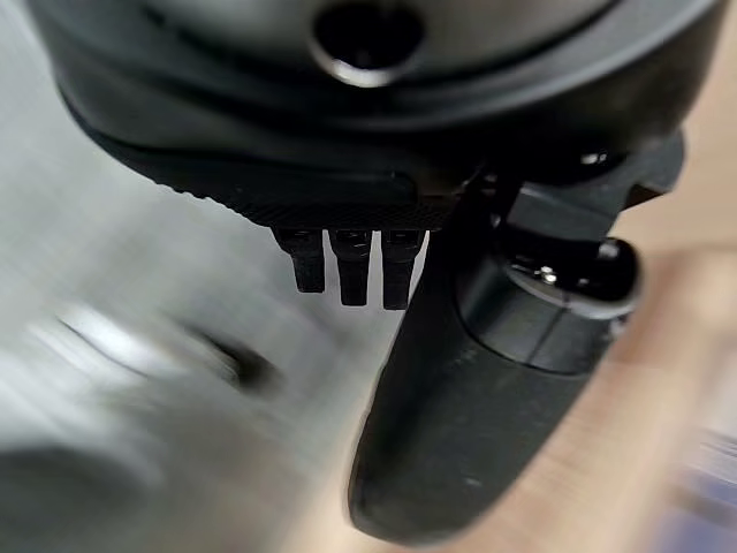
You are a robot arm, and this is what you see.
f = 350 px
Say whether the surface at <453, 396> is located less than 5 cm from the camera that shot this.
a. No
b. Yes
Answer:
a
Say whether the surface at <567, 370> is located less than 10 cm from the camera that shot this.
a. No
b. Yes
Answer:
b
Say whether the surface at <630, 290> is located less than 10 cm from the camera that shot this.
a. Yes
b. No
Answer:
a
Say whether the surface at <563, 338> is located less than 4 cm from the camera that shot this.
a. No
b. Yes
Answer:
a
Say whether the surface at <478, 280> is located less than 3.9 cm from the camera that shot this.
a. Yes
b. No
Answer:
b
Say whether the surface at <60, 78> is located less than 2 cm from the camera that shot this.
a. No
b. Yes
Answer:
a
